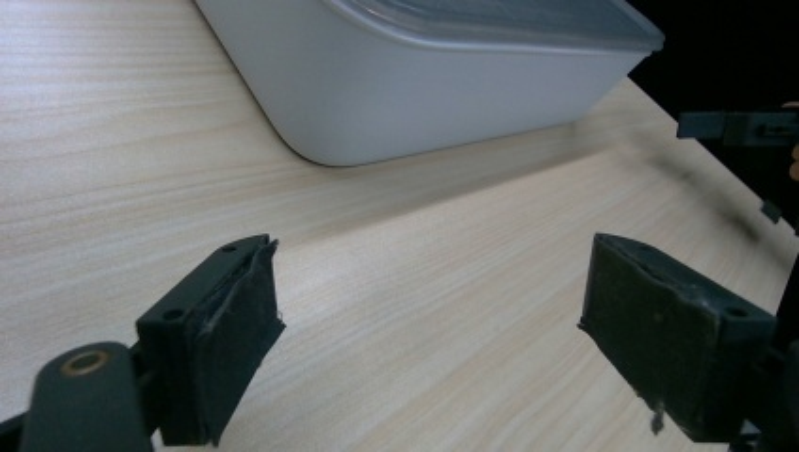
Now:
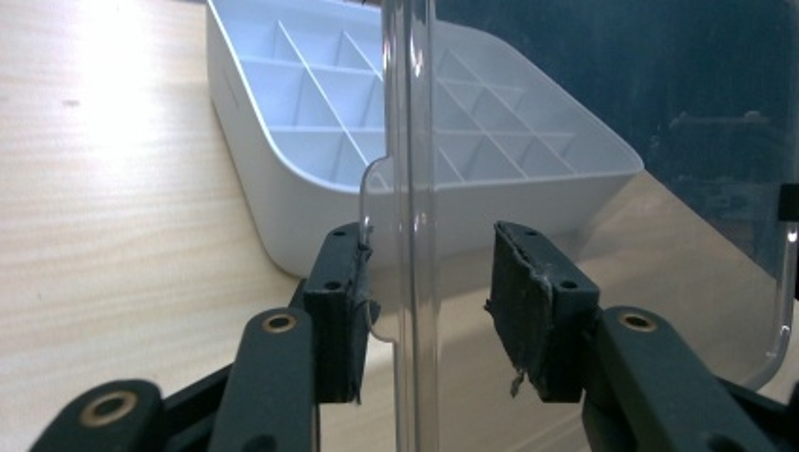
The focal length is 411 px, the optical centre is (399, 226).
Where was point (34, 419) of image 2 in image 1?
[43, 341]
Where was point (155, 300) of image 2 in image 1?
[158, 194]
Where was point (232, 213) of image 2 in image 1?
[226, 93]
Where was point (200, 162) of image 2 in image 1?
[168, 29]
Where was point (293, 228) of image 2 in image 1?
[328, 98]
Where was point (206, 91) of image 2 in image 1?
out of view
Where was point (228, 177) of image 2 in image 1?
[209, 50]
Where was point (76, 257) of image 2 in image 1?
[32, 140]
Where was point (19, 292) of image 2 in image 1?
out of view
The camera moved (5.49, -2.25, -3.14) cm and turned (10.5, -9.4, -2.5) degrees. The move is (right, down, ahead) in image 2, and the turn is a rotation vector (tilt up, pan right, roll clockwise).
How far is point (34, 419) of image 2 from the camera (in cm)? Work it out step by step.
Match in image 1: (43, 341)
Lens distortion: small
With the camera's turn undone = (43, 341) rotated by (-10.5, 9.4, 2.5) degrees = (124, 394)
Disparity in x = 124 - 34 = 90 px
Pixels from centre = 124 - 399 = -275 px
Depth = (focal length * move right - pixels from centre * move ahead) / disparity = (411 * 5.49 - (-275) * (-3.14)) / 90 = (2256.39 - 863.5) / 90 = 1392.89 / 90 = 15.5 cm
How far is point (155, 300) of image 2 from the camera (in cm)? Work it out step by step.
Match in image 1: (158, 194)
Lens distortion: small
With the camera's turn undone = (158, 194) rotated by (-10.5, 9.4, 2.5) degrees = (241, 261)
Disparity in x = 241 - 155 = 86 px
Pixels from centre = 241 - 399 = -158 px
Depth = (focal length * move right - pixels from centre * move ahead) / disparity = (411 * 5.49 - (-158) * (-3.14)) / 86 = (2256.39 - 496.12) / 86 = 1760.27 / 86 = 20.5 cm
